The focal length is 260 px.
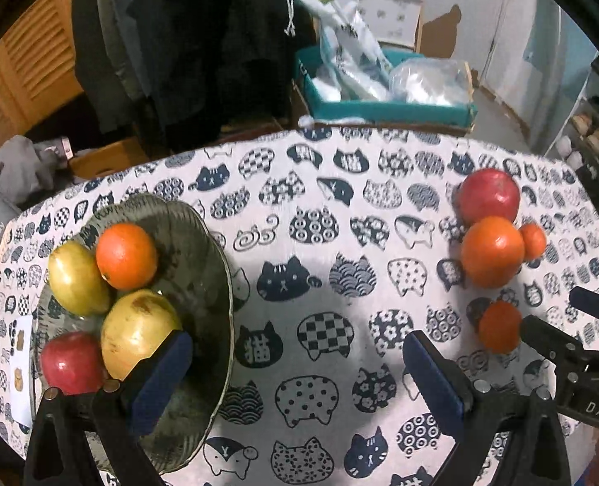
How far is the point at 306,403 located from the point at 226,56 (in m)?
0.589

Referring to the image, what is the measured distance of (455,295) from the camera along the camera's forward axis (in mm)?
198

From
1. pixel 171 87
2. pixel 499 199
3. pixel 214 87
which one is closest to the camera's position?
pixel 499 199

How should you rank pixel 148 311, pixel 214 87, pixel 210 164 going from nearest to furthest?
pixel 148 311, pixel 210 164, pixel 214 87

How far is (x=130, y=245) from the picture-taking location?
6.91 inches

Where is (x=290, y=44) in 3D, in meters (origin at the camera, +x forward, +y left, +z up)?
(0.414, 0.017, 0.418)

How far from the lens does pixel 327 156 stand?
25.7 cm

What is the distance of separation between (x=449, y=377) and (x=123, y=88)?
0.636 m

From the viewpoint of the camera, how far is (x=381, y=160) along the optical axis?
0.262m

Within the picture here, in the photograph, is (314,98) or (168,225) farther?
(314,98)

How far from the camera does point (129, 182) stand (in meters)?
0.260

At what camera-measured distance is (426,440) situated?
132mm

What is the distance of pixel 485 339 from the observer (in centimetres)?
16.1

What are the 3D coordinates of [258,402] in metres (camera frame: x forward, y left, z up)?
(0.148, 0.028, -0.109)

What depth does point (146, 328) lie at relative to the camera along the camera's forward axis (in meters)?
0.131

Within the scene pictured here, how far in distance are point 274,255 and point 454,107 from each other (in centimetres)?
45.2

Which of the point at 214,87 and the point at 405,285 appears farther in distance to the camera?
the point at 214,87

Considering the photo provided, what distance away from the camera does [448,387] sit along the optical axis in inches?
2.49

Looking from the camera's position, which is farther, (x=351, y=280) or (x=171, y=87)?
(x=171, y=87)

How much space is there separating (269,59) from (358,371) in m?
0.541

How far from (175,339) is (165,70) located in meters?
0.465

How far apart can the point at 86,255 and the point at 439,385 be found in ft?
0.902

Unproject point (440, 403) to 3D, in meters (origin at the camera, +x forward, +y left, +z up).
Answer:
(0.065, -0.050, -0.055)
